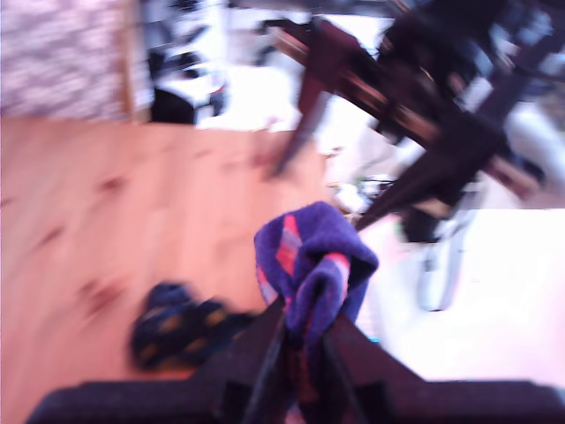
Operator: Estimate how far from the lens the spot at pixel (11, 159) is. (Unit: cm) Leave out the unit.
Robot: 63.2
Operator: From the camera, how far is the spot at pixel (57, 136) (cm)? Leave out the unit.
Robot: 67.6
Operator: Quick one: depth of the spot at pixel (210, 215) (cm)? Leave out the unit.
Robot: 59.8
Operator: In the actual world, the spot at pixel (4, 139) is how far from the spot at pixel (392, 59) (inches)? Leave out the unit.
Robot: 27.1
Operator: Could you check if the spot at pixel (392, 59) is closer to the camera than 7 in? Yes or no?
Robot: No
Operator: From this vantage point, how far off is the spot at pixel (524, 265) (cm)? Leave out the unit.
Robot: 57.8
